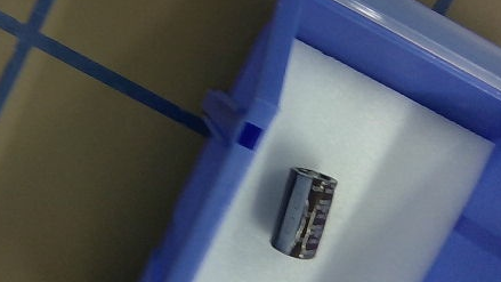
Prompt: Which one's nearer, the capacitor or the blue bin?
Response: The blue bin

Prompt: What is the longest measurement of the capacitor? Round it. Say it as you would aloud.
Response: Six centimetres

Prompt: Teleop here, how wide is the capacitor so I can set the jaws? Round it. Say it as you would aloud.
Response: Three centimetres

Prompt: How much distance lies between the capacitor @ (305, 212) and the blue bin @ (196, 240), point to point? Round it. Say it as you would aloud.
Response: Twelve centimetres

